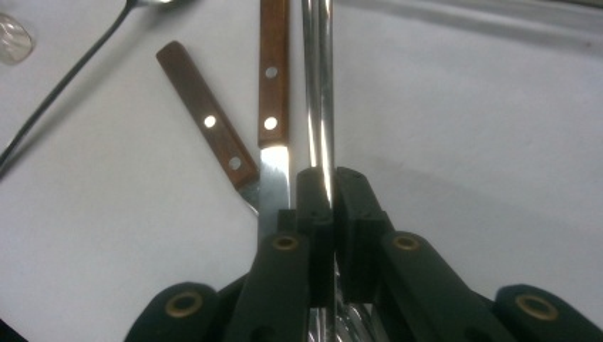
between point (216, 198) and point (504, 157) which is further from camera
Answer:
point (216, 198)
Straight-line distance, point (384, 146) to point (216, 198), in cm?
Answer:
8.1cm
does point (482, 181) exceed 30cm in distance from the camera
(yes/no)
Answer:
no
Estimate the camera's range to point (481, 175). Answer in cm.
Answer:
12.5cm
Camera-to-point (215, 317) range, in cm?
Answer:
5.3cm
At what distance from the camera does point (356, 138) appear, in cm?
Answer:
14.1cm
